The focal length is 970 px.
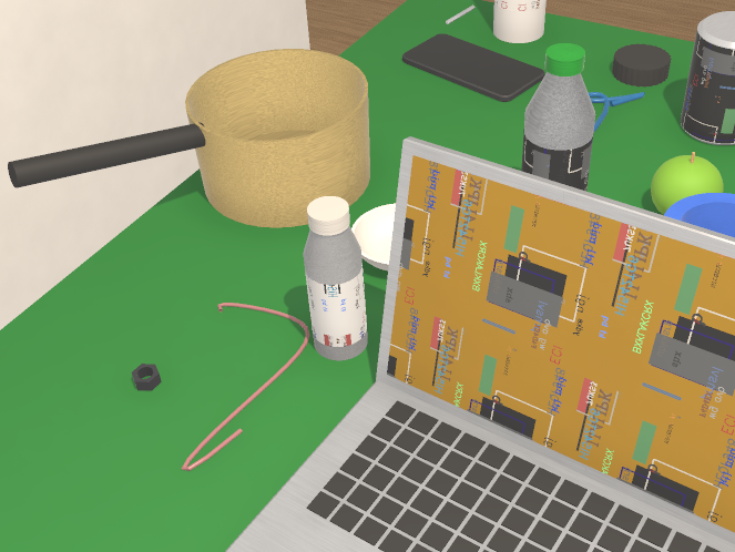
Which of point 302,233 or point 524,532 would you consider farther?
point 302,233

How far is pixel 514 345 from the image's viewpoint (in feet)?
2.106

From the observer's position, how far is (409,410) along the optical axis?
0.698 m

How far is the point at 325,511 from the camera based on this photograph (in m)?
0.636

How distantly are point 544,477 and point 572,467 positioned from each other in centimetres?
2.1

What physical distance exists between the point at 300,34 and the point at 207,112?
515mm

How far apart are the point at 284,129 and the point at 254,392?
37.0cm

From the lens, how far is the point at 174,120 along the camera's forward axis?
1.229 metres

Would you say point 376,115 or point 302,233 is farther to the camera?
point 376,115

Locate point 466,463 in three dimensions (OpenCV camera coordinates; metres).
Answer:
(0.067, 0.128, 0.660)

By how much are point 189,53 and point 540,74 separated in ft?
1.460

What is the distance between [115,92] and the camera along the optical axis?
3.680ft

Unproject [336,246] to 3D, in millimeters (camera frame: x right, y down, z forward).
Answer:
(-22, -21, 692)

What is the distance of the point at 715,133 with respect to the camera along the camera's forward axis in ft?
3.101

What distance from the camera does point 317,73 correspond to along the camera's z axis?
964mm

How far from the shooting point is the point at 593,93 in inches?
40.72
